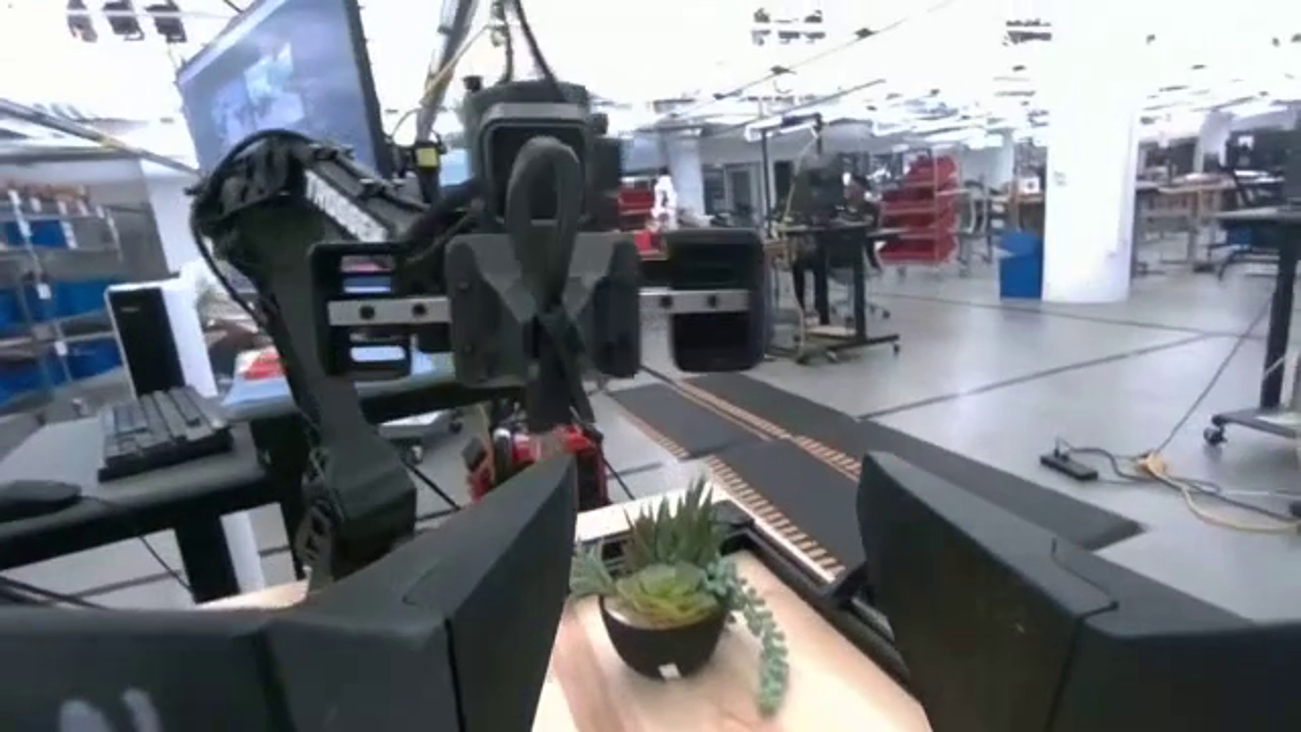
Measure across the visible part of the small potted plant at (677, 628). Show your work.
True size ~ 11.7 cm
Edge pixels: (625, 660), (751, 585)
Size in pixels = sqrt((751 - 625)**2 + (660 - 585)**2) = 147 px
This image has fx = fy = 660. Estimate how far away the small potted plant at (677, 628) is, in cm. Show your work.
Distance = focal length * true size / size in pixels = 660 * 11.7 / 147 = 52.5 cm
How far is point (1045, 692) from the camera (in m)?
0.06
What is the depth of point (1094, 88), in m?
5.25
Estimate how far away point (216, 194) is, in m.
0.51
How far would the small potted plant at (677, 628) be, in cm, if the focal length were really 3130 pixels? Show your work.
Distance = focal length * true size / size in pixels = 3130 * 11.7 / 147 = 249.1 cm
